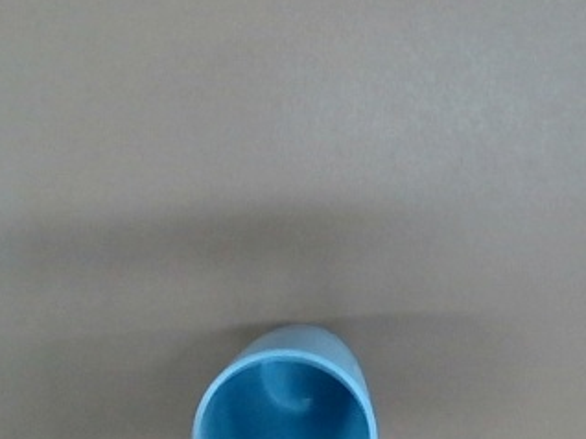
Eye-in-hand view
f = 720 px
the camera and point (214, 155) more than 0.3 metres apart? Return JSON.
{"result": true}
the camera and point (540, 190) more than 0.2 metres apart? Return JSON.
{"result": true}
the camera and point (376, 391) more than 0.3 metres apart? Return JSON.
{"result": true}
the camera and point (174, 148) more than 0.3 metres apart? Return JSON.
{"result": true}
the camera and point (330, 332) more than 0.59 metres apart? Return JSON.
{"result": false}
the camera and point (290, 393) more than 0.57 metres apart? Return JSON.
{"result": false}
